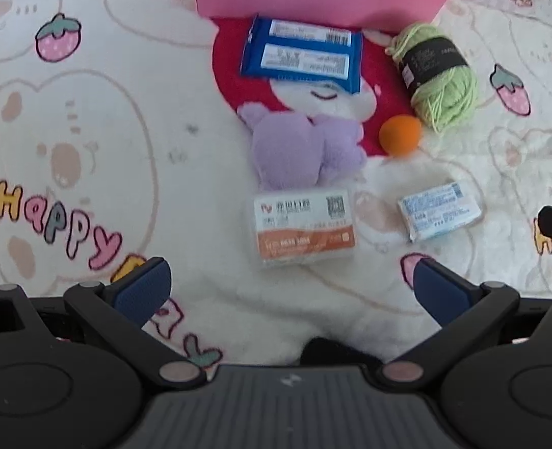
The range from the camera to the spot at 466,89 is 32.5 cm.
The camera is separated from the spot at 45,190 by 30.5 cm.
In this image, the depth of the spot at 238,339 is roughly 29.9 cm.
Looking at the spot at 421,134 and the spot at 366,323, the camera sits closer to the spot at 366,323.
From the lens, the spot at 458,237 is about 34.3 cm away.
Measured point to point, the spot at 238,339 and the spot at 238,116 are 20.2 cm apart.
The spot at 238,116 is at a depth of 35.0 cm.
